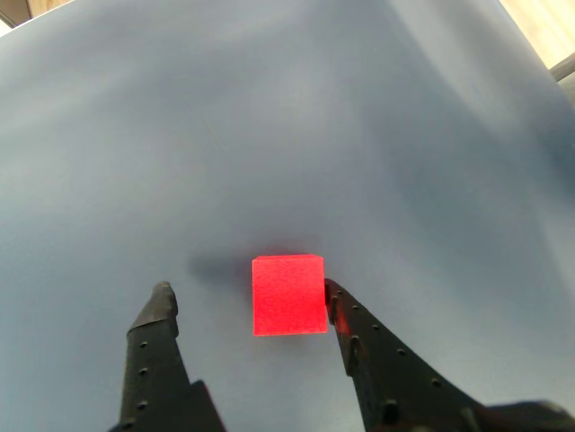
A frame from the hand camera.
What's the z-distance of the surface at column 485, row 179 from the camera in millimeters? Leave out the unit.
148
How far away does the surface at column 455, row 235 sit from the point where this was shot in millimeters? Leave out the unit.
144
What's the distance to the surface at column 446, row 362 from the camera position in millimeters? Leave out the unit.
136
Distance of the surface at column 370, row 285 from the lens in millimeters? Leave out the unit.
141
